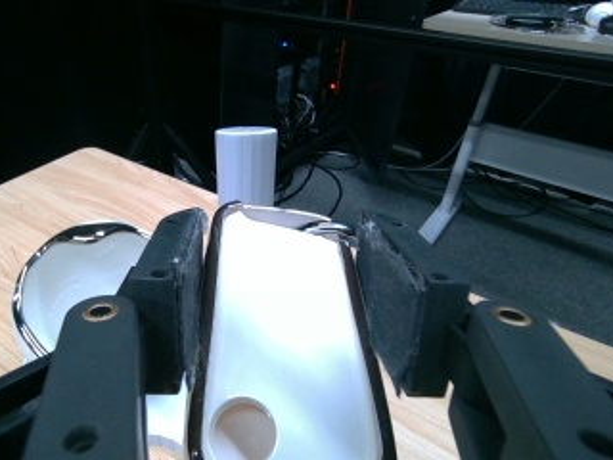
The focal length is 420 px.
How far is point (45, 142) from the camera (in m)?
1.185
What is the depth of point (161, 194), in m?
0.593
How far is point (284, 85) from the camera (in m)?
1.761
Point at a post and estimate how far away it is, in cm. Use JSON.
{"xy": [246, 163], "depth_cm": 13.4}
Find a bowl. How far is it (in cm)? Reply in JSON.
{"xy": [75, 278], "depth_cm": 33.8}
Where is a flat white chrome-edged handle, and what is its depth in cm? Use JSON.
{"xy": [276, 326], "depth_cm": 8.0}
